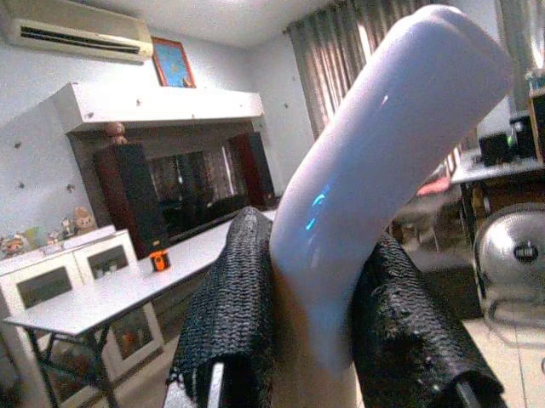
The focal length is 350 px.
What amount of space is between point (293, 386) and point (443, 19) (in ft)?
0.265

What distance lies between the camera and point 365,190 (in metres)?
0.065

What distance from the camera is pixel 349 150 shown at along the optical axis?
0.065m

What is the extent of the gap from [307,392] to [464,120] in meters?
0.066

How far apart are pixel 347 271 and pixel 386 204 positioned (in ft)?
0.050

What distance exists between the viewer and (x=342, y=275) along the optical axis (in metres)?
0.068

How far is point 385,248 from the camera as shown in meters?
0.074

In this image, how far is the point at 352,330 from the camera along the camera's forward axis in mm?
70

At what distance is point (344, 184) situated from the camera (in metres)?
0.065

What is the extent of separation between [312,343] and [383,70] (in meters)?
0.056

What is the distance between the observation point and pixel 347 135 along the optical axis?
6.6cm

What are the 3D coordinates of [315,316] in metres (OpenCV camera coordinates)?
(0.009, 0.024, 0.070)

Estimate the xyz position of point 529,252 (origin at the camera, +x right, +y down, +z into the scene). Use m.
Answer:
(1.017, 0.206, 1.365)

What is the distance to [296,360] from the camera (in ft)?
0.241

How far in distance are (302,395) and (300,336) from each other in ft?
0.055

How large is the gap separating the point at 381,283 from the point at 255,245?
0.027m

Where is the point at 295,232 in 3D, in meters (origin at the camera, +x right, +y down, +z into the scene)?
(0.005, 0.006, 0.068)

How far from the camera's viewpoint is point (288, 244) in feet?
0.227
